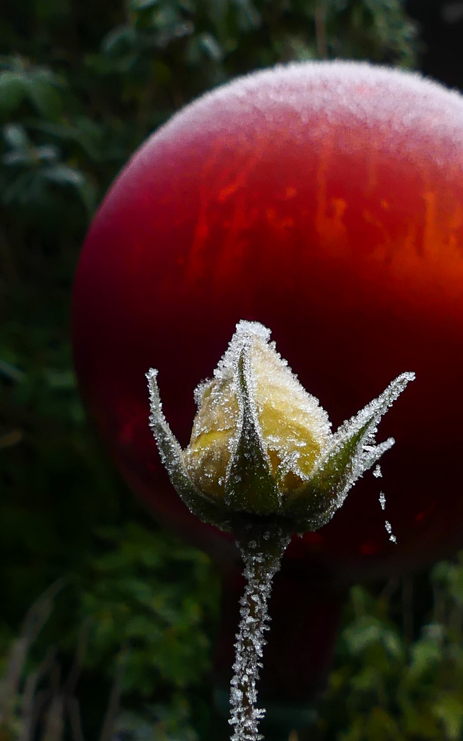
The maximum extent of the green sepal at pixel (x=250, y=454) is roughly 2.5 cm.
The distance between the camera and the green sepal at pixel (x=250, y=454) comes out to 18.5 cm.
